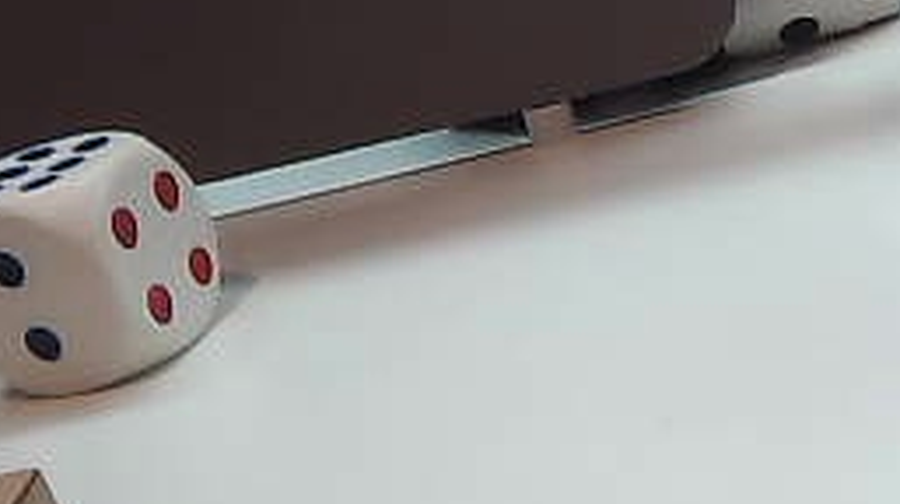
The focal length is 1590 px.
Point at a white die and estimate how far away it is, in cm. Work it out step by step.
Position in the image: (71, 250)
Endpoints: (28, 147), (122, 381)
Size in pixels = √((122 − 28)² + (381 − 147)²) = 252 px
Real size ≈ 10.4 cm
Distance from the camera = focal length × real size / size in pixels = 1590 × 10.4 / 252 = 65.6 cm
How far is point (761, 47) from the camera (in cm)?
80.5
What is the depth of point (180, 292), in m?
0.645
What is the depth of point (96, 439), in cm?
59.3
